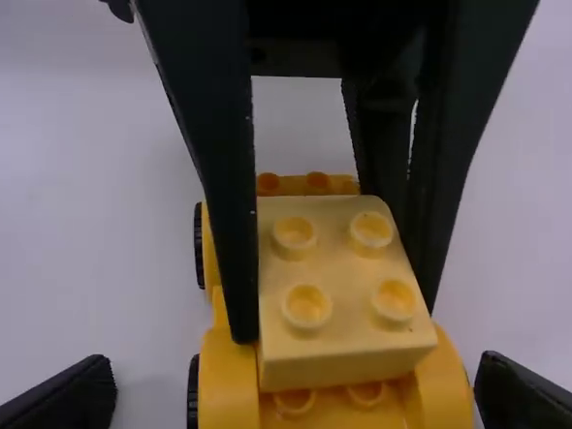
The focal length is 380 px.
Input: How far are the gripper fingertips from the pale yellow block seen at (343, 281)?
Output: 0.033 m
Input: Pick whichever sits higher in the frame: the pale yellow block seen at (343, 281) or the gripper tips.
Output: the pale yellow block seen at (343, 281)
